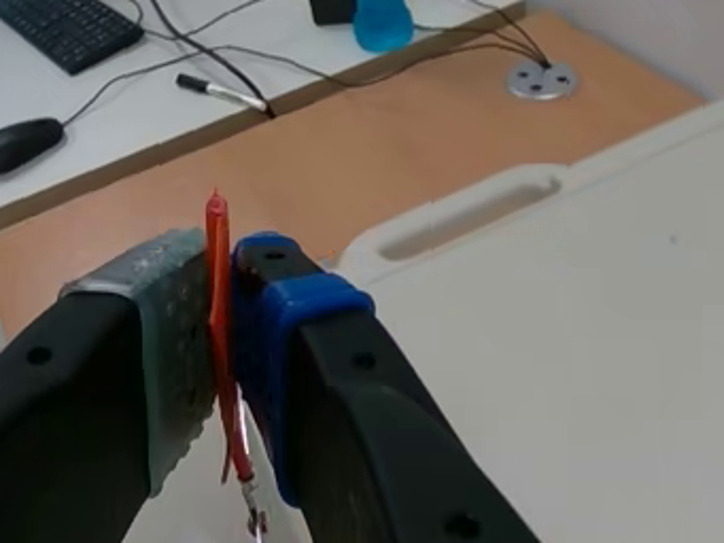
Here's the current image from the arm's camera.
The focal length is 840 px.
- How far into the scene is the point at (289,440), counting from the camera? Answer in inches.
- The point at (289,440) sits about 4.1 in away.
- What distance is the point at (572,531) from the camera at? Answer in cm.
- The depth is 31.1 cm.
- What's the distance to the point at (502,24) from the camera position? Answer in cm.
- 96.4 cm from the camera.
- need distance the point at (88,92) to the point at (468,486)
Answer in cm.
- About 98.9 cm.
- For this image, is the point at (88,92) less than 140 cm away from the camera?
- Yes.
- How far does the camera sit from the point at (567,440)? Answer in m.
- I'd say 0.337 m.
